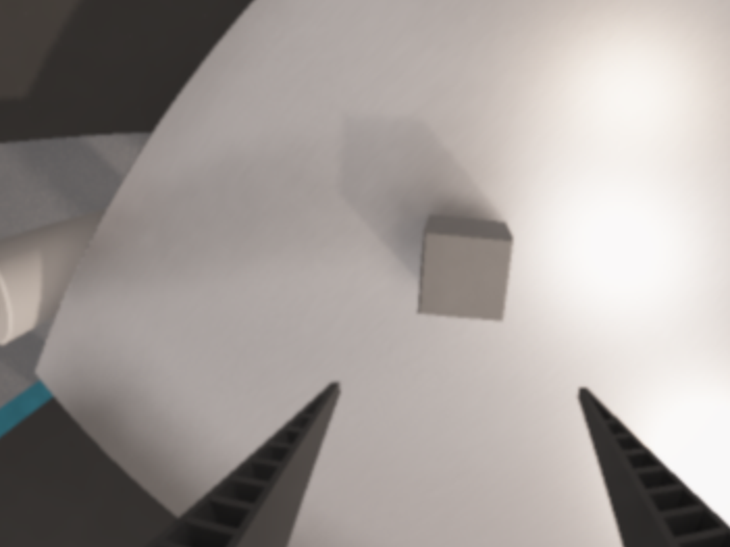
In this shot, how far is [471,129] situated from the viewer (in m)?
0.23

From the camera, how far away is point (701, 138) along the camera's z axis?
0.661 ft

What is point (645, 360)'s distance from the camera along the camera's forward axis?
0.25 metres

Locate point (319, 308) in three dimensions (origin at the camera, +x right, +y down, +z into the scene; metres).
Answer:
(-0.028, 0.021, 0.278)

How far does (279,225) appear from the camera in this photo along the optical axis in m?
0.27

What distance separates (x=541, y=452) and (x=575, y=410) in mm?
39

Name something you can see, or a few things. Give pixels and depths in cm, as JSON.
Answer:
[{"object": "block", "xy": [464, 267], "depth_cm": 21.0}]

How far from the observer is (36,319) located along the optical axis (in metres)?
0.37

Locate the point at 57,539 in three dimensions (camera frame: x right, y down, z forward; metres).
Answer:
(-0.349, 0.290, 0.377)

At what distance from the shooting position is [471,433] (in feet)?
0.94

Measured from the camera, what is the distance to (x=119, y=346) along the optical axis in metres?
0.33

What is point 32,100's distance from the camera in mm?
503
